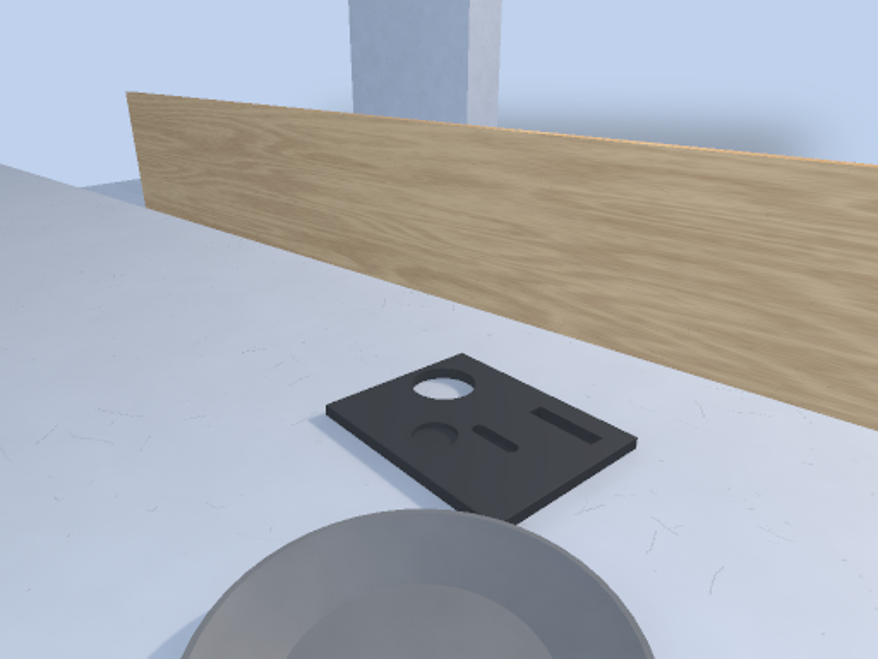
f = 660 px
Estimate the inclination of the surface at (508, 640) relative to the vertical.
90 degrees
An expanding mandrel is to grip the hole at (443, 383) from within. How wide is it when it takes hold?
1.8 inches
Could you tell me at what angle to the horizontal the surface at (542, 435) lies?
1 degree
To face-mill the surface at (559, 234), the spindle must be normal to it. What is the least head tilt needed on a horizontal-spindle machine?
0 degrees
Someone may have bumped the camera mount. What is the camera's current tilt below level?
24 degrees
